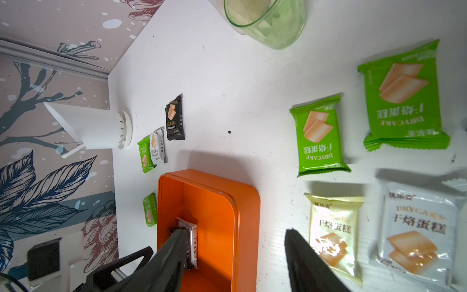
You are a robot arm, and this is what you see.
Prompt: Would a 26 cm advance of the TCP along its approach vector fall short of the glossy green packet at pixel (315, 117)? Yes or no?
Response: no

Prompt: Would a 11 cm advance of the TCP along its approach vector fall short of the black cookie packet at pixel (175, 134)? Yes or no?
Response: yes

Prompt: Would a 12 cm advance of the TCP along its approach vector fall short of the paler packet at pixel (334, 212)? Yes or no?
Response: no

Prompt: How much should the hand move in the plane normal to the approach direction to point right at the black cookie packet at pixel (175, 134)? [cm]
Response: left 12.6 cm and down 5.1 cm

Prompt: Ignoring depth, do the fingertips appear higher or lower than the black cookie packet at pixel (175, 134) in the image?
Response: lower

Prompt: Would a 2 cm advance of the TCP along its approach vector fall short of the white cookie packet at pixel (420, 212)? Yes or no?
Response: yes

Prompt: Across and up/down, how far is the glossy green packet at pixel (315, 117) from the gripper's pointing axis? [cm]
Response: right 8.9 cm and up 3.2 cm

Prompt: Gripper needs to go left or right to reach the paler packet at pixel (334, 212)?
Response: right

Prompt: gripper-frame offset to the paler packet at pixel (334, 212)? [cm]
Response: right 10.5 cm, down 4.8 cm and forward 6.2 cm

